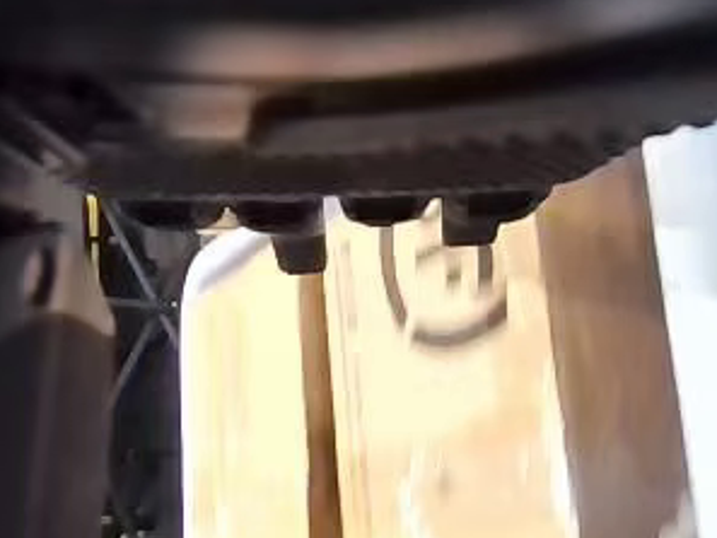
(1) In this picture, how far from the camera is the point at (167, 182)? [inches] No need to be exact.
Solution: The scene depth at the point at (167, 182) is 3 inches.
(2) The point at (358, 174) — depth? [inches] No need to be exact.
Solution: Looking through the camera, the point at (358, 174) is about 3 inches away.
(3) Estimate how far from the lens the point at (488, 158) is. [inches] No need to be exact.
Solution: The point at (488, 158) is at a depth of 3 inches.
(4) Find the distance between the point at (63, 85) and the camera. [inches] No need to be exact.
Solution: The point at (63, 85) sits 2 inches from the camera.
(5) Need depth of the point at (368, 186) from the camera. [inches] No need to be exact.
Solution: Relative to the camera, the point at (368, 186) sits at a depth of 3 inches.
